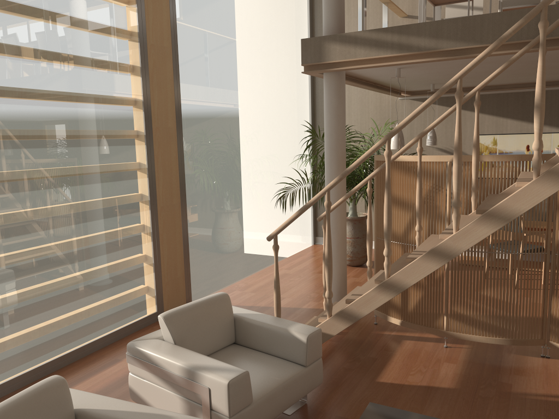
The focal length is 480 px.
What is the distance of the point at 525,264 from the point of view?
3835 millimetres

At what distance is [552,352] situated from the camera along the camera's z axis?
400 cm

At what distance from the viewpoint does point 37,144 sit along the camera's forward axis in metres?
3.70

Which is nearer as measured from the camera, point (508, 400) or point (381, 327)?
point (508, 400)

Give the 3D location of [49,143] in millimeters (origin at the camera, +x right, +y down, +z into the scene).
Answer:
(-1796, -515, 3787)

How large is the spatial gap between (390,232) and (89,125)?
8.76ft

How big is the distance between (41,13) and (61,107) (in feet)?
2.29

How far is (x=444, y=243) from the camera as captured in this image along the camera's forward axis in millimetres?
2970

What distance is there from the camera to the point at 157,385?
2.89 m

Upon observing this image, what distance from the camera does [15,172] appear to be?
3.55 m

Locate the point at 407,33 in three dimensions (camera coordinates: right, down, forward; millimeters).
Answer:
(1038, -1432, 3925)

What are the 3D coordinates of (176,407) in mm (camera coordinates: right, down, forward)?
(-596, 1140, 2790)

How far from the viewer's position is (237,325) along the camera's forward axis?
3406 mm

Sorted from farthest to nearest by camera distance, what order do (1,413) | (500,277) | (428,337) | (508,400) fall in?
(428,337), (500,277), (508,400), (1,413)

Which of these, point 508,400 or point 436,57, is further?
point 436,57

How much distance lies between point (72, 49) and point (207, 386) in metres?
2.92

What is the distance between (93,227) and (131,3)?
6.88 feet

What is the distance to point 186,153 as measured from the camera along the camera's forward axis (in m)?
5.27

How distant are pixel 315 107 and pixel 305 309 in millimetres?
4051

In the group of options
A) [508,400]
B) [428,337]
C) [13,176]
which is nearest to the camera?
[508,400]

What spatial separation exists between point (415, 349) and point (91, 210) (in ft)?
9.90

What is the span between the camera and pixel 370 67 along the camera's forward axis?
164 inches

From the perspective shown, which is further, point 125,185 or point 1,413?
point 125,185
